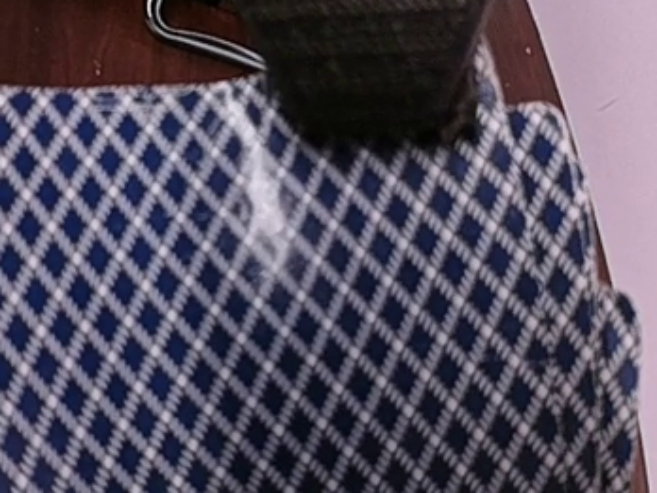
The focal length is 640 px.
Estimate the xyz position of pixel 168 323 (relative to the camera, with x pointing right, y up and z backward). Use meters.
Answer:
(-0.013, -0.006, -0.052)

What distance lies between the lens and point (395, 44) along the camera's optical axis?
54 millimetres

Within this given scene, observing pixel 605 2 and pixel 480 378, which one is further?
pixel 605 2

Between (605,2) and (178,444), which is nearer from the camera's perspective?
(178,444)

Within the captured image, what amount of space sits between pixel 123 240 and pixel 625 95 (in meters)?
0.568

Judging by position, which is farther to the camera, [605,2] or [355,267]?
[605,2]

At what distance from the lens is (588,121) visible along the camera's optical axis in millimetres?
555

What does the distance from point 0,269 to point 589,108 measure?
1.930 ft

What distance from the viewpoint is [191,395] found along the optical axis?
0.169 feet

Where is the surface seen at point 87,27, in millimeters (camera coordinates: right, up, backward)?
(-123, 114, -302)

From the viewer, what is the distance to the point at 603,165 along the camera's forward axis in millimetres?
538

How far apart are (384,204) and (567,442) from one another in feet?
0.093

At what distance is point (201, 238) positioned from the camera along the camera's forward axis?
0.054 metres

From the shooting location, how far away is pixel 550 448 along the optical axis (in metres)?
0.057

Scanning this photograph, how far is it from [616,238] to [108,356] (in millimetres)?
544

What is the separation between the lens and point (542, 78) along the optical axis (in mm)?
561

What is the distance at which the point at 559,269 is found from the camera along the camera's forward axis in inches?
2.26

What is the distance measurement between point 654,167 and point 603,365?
51.4 cm

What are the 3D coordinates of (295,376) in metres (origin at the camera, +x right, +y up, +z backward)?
(-0.003, -0.011, -0.055)

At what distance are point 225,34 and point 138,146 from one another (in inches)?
12.80

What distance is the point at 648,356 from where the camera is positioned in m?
0.481
